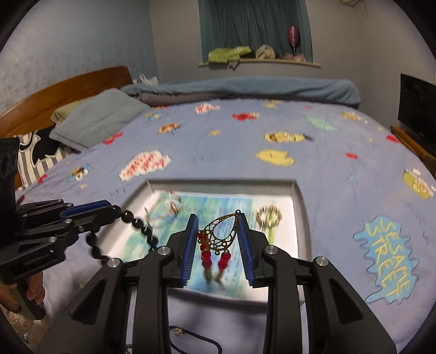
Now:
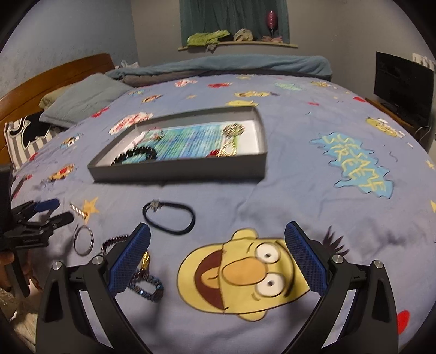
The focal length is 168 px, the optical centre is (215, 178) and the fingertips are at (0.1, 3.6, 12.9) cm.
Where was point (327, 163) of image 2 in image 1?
[365, 270]
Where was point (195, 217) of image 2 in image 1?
[221, 350]
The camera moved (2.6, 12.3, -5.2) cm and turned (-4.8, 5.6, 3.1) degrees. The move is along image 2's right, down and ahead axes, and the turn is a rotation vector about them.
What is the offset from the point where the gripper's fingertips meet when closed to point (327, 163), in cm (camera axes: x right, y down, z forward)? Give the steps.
Same point in image 1: (365, 270)
Lens distortion: too large to triangulate
Depth ≈ 20.8 cm
Right of the camera ≈ 16.6 cm
Down from the camera ≈ -2.2 cm
Offset = (right, down, depth) - fingertips = (16.6, -2.2, 20.8) - (0.1, 3.6, 12.9) = (16.5, -5.8, 7.9) cm
Between the fingers? no
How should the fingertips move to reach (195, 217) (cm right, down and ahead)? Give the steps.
Same point in image 1: (221, 350)
Lens distortion: too large to triangulate
Depth ≈ 16.9 cm
Right of the camera = (x - centre x) × depth / focal length = (195 - 215) × 16.9 / 168 = -2.0 cm
Down from the camera = (y - centre y) × depth / focal length = (217 - 178) × 16.9 / 168 = 3.9 cm
Offset = (right, down, depth) - fingertips = (-2.0, 3.9, 16.9) - (0.1, 3.6, 12.9) = (-2.1, 0.3, 4.0) cm
Between the fingers? no
